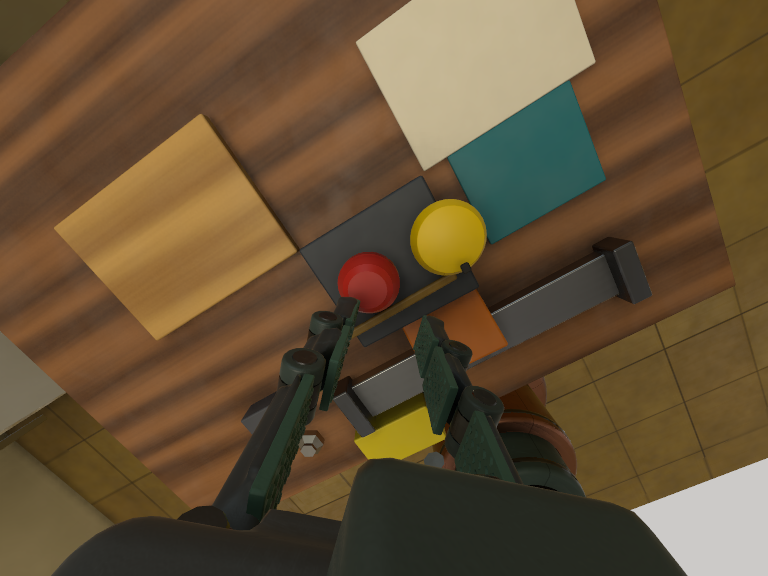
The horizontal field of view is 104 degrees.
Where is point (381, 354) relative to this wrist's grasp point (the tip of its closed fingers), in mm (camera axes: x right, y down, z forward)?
(-4, 34, 117)

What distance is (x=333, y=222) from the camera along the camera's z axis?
25.1cm

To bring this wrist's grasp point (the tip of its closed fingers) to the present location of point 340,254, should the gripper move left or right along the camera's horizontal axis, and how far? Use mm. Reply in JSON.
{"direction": "left", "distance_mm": 33}

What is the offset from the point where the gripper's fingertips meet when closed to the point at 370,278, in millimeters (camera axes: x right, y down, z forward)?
(-11, -36, 26)

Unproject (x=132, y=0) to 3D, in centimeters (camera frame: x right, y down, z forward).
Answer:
(-17.3, -19.8, 20.7)

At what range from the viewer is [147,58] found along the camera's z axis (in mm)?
217

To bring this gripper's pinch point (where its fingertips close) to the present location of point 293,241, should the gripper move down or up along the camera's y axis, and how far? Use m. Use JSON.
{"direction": "up", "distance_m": 0.068}

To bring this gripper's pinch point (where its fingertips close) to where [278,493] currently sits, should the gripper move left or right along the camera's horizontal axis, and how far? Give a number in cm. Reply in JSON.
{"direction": "left", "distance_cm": 2.9}

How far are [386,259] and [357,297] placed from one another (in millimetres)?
33

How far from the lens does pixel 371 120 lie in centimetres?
22.8

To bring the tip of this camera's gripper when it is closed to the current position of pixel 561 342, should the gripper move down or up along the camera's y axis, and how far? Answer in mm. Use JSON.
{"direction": "down", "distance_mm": 22}

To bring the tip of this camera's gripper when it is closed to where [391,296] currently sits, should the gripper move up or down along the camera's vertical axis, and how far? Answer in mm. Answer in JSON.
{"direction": "up", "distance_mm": 24}

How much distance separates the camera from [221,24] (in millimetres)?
211

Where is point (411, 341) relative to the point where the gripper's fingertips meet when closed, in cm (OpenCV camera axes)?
(2.0, 1.3, 6.9)

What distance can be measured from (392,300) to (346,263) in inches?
1.61

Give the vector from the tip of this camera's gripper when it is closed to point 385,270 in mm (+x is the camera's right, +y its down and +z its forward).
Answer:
(-1, -41, 29)

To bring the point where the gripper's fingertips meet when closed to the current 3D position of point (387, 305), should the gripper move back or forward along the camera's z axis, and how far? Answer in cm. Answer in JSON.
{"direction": "forward", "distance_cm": 4.0}

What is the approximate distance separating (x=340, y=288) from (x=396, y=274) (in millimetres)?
40

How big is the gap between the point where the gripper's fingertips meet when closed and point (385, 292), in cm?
3.9

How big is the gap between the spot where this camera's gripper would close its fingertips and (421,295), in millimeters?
59
